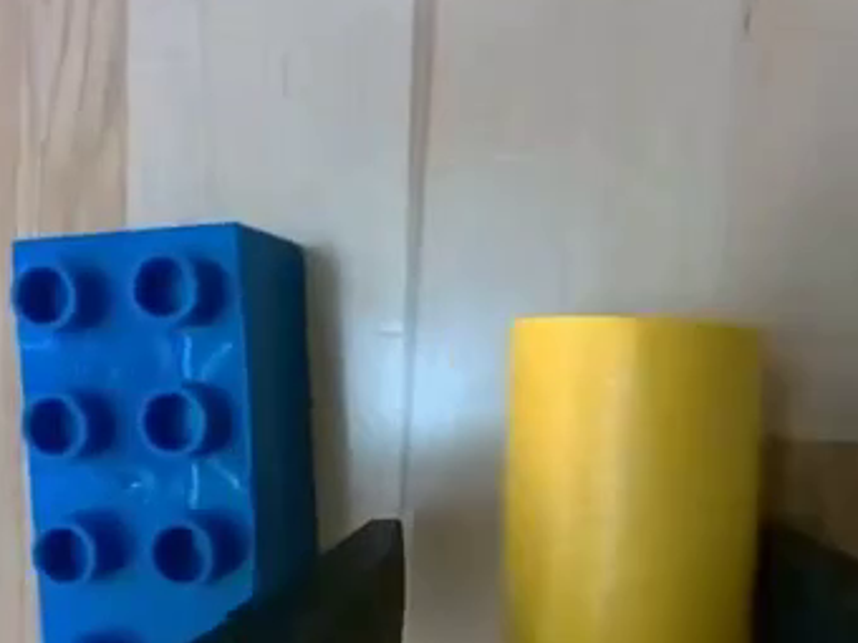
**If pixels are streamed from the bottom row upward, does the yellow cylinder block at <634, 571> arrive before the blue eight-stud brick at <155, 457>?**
Yes

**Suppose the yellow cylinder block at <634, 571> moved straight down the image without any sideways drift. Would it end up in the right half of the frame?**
Yes

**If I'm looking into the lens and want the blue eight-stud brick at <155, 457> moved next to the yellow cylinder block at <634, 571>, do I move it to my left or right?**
Left

